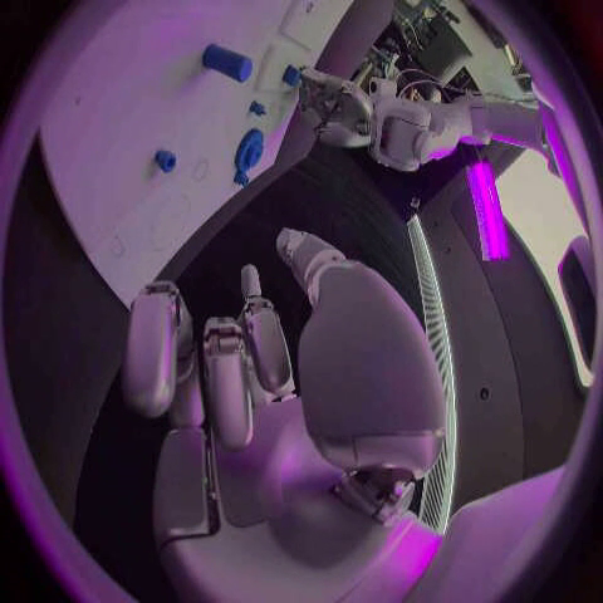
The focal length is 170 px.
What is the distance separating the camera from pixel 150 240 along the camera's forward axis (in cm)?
14.3

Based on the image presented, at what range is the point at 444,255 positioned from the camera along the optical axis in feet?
5.216

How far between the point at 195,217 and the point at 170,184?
86 mm

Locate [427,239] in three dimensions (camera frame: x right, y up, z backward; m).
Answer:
(1.887, 0.724, -1.972)

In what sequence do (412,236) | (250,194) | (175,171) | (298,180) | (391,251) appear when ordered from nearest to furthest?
(175,171), (250,194), (298,180), (391,251), (412,236)

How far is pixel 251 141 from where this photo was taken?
0.207m

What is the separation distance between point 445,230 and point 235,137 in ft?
8.569

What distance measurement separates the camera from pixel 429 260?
1.787 metres

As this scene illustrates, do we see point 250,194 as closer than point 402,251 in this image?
Yes

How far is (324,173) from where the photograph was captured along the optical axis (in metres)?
1.516

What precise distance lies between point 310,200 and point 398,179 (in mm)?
2106

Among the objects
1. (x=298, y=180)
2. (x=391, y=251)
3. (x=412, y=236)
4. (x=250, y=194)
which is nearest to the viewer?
(x=250, y=194)

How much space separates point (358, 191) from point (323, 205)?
83.4 cm

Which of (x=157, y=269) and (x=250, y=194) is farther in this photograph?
(x=250, y=194)

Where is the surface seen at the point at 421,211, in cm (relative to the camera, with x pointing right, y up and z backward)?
(214.1, 124.6, -231.7)

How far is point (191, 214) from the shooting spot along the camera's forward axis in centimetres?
20.0

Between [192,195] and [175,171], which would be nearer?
[175,171]

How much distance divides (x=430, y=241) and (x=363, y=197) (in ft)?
3.683

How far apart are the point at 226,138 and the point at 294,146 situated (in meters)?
0.369

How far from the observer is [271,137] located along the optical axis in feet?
0.911

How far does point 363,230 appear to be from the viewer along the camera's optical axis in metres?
1.526

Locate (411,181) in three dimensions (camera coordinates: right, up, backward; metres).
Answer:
(1.878, 1.587, -2.162)

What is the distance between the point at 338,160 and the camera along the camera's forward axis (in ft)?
6.074
